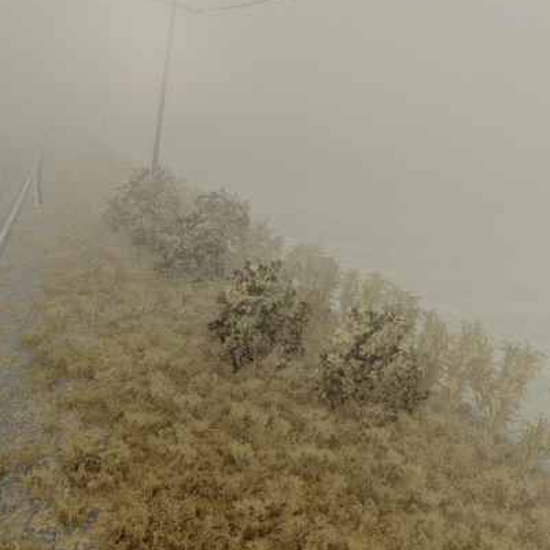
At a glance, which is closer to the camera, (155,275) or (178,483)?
(178,483)

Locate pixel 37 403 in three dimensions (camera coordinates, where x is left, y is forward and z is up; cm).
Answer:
(522, 1062, -283)

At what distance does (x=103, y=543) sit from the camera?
298 inches

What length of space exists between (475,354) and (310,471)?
273 inches

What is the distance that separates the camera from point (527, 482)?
9391mm

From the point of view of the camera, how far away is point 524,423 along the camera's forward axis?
9965 mm

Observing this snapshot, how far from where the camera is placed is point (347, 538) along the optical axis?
7.90 metres

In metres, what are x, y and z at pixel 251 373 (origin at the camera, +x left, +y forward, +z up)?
(0.57, 12.58, -2.72)

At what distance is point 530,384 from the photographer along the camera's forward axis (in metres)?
15.1

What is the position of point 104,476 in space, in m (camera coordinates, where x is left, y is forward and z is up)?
(3.00, 8.54, -3.60)

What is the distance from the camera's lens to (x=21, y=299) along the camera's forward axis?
15.4 metres

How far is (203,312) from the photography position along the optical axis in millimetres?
15887

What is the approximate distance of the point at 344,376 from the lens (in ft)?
40.5

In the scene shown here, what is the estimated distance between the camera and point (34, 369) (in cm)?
1183

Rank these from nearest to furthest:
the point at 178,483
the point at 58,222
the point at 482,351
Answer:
1. the point at 178,483
2. the point at 482,351
3. the point at 58,222

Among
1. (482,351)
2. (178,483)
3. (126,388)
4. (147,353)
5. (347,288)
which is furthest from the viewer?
(347,288)

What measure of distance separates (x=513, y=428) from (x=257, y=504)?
838 centimetres

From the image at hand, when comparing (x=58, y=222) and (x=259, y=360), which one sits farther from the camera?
(x=58, y=222)

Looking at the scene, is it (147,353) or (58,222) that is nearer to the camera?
(147,353)

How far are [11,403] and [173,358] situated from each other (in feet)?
12.5

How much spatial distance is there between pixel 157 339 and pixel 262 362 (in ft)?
11.7

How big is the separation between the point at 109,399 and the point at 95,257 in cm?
1025
